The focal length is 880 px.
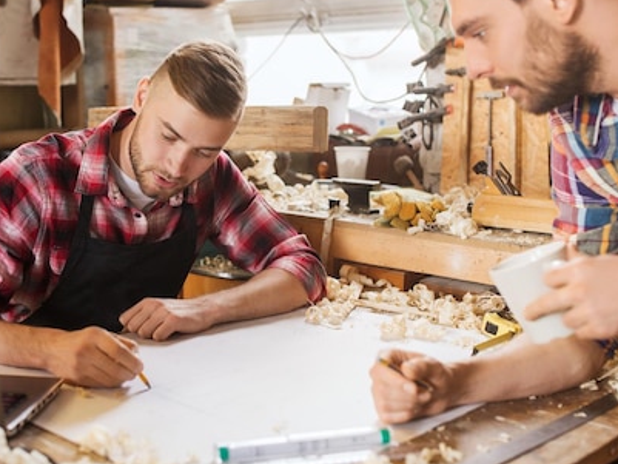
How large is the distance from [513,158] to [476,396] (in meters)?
1.28

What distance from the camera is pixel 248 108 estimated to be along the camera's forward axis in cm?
228

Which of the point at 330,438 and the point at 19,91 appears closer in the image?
the point at 330,438

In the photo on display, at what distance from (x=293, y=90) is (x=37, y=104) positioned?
3.40ft

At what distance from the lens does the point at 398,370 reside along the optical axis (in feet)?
4.23

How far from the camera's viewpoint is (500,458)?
115 cm

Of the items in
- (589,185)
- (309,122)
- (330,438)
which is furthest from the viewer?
(309,122)

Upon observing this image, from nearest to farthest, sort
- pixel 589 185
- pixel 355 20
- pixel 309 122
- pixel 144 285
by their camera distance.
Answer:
pixel 589 185 < pixel 144 285 < pixel 309 122 < pixel 355 20

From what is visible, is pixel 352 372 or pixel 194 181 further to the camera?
pixel 194 181

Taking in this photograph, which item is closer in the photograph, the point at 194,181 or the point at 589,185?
the point at 589,185

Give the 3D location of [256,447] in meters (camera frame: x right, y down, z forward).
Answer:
(-0.07, 0.27, 1.12)

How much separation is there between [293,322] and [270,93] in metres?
2.05

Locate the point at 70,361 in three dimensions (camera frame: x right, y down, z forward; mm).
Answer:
(-367, 199, 1339)

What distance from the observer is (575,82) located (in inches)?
49.5

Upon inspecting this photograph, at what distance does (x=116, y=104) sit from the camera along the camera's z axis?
3.20m

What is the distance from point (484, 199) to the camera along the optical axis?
7.11 ft

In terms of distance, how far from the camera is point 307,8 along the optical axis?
344cm

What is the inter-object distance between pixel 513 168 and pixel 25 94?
1.97 metres

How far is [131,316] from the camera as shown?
63.5 inches

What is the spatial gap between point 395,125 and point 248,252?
1212 millimetres

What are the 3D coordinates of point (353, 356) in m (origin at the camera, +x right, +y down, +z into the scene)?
(0.08, 0.22, 1.57)

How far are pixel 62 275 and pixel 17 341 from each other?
1.05ft

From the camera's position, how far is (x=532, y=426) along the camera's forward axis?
1277 mm
